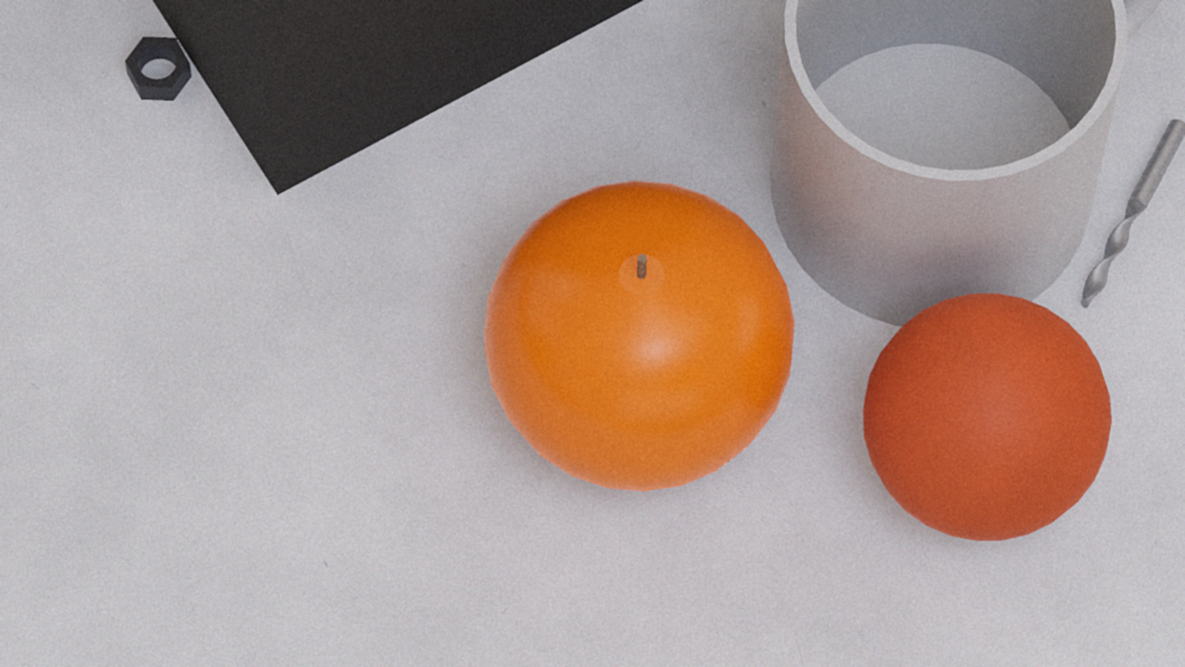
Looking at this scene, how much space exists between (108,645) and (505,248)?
0.16 metres

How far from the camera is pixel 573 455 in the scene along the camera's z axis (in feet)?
4.29

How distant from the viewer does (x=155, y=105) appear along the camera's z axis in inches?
55.08

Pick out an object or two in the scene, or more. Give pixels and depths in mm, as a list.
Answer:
- ball [987, 417]: 1291 mm

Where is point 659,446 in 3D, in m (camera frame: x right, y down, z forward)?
(0.018, 0.030, 1.299)

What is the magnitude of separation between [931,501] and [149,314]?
22.9 centimetres

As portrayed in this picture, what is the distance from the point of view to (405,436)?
135.7cm

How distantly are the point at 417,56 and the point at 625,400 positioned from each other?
13.2cm

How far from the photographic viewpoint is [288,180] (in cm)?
138.3

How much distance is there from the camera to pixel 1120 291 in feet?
4.52

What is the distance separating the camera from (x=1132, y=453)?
4.451ft

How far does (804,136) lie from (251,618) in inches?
7.82

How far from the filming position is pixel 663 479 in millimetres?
1314

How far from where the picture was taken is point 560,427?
130.2cm

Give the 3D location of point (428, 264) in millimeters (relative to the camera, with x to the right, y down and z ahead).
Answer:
(-46, -19, 1379)
